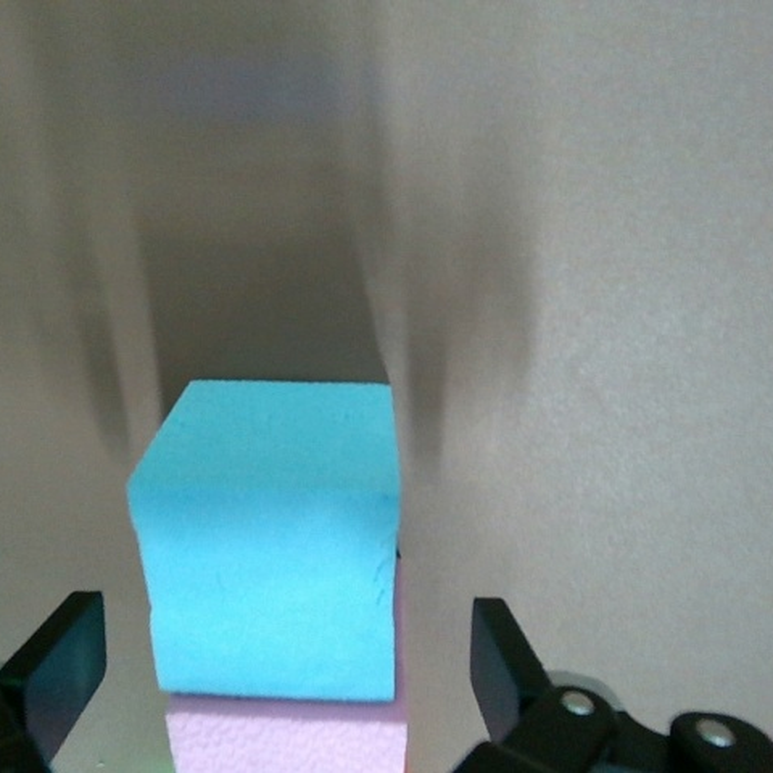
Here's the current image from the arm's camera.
Q: I need the width of the light blue block at (271, 540).
A. 23.0 centimetres B. 5.6 centimetres C. 2.8 centimetres D. 11.4 centimetres
A: B
Q: Longest visible extent of the light blue block at (271, 540)?
A. 8.1 centimetres B. 17.8 centimetres
A: A
Q: Find which of the light blue block at (271, 540) and the brown table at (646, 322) lies farther from the camera.
A. the light blue block B. the brown table
A: B
Q: How far is the pink block at (285, 743) from me, looking through this camera?
A. 15.2 centimetres B. 28.2 centimetres C. 8.2 centimetres D. 52.4 centimetres
A: A
